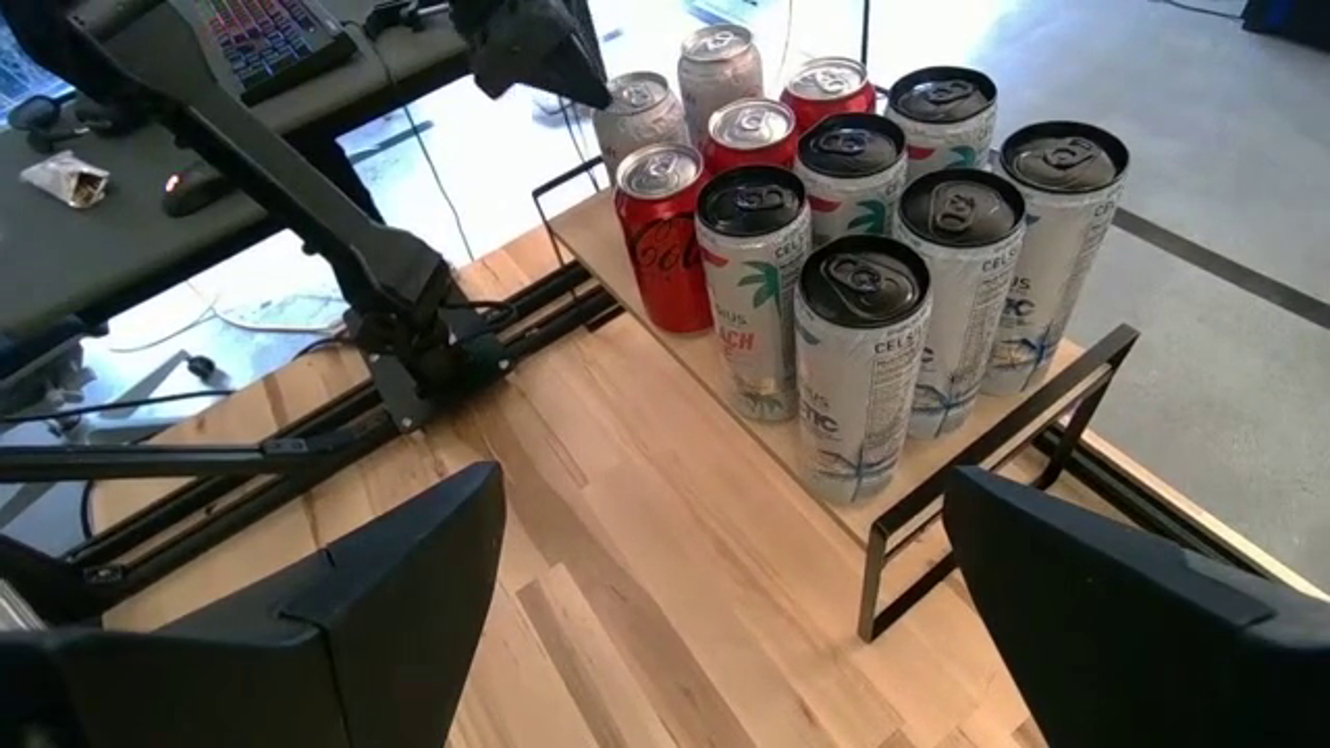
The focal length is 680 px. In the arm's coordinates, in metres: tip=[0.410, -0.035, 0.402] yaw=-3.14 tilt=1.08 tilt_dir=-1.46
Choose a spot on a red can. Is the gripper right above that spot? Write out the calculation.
Red can: pixel (657, 188)
Spot straight below the gripper: below the picture
Gap right in the picture ~ -0.053 m
Gap up in the picture ~ 0.291 m
Picture right, in the arm's axes = (cos(yaw), sin(yaw)) = (cos(-3.14), sin(-3.14)) = (-1.000, -0.002)
Picture up, in the arm's axes = (-sin(yaw), cos(yaw)) = (0.002, -1.000)
Move = gap right * picture right + gap up * picture up = -0.053 * (-1.000, -0.002) + 0.291 * (0.002, -1.000) = (0.054, -0.291) m
Target = tip + move = (0.410, -0.035) + (0.054, -0.291) = (0.464, -0.326) m
Distance to move = sqrt(0.054**2 + (-0.291)**2) = 0.296 m
Lined up (within 0.02 m)? 0.296 >= 0.02, so no
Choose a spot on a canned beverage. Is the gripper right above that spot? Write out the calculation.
Canned beverage: pixel (755, 235)
Spot straight below the gripper: below the picture
Gap right in the picture ~ 0.002 m
Gap up in the picture ~ 0.197 m
Picture right, in the arm's axes = (cos(yaw), sin(yaw)) = (cos(-3.14), sin(-3.14)) = (-1.000, -0.002)
Picture up, in the arm's axes = (-sin(yaw), cos(yaw)) = (0.002, -1.000)
Move = gap right * picture right + gap up * picture up = 0.002 * (-1.000, -0.002) + 0.197 * (0.002, -1.000) = (-0.002, -0.197) m
Target = tip + move = (0.410, -0.035) + (-0.002, -0.197) = (0.408, -0.232) m
Distance to move = sqrt((-0.002)**2 + (-0.197)**2) = 0.197 m
Lined up (within 0.02 m)? 0.197 >= 0.02, so no
